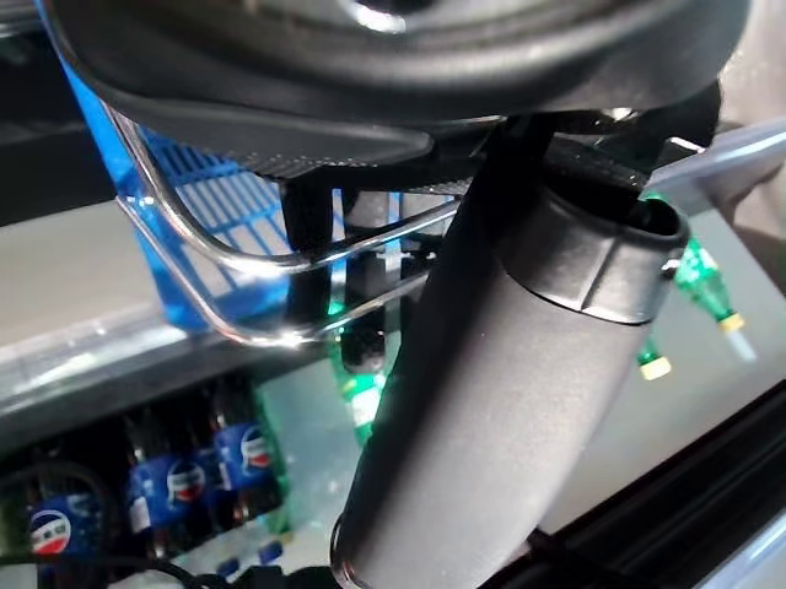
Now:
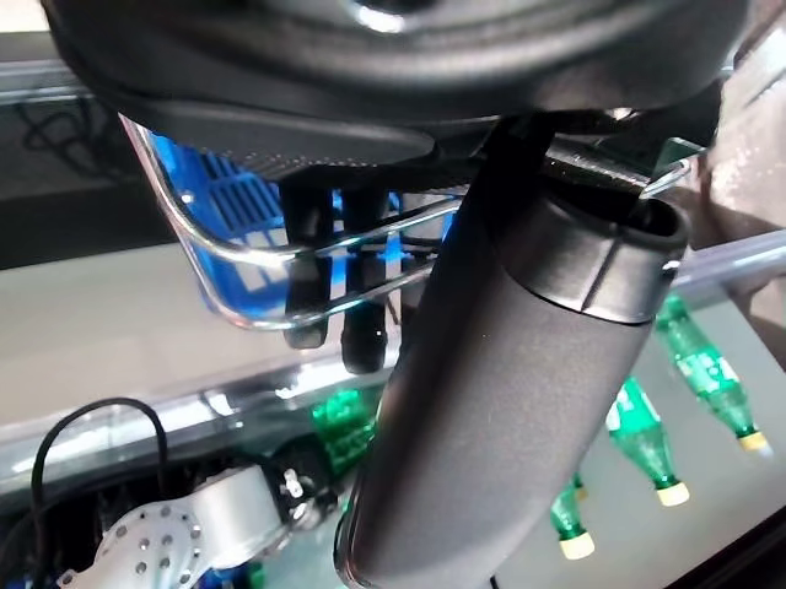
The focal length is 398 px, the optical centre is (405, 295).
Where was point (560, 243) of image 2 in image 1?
on the gripper
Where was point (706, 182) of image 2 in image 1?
hidden
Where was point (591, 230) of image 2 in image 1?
on the gripper
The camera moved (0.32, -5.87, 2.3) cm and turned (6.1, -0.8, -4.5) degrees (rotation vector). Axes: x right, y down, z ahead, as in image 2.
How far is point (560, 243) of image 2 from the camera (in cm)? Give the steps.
Match in image 1: it moves with the camera, so can't triangulate
Depth by eye ≈ 7.6 cm
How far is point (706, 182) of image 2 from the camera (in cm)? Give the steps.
Match in image 1: hidden, so can't triangulate
Depth by eye ≈ 100.4 cm
